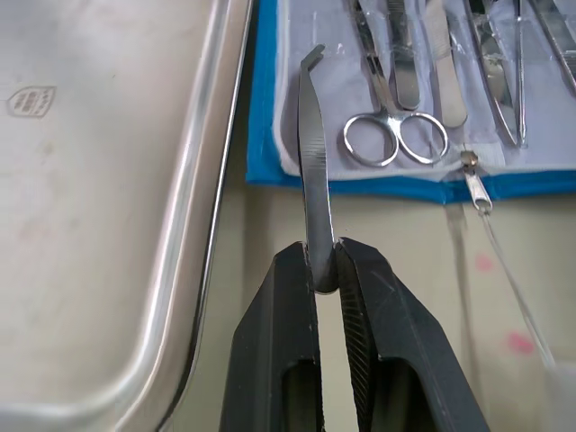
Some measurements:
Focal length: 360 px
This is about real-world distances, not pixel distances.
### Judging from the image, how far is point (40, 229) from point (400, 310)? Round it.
17cm

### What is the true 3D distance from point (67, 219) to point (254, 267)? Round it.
9cm

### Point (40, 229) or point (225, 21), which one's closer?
Point (40, 229)

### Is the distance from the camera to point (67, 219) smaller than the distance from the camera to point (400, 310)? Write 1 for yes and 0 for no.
0

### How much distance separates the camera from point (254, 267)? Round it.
15cm

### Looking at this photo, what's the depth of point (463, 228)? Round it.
15cm

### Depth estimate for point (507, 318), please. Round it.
13cm

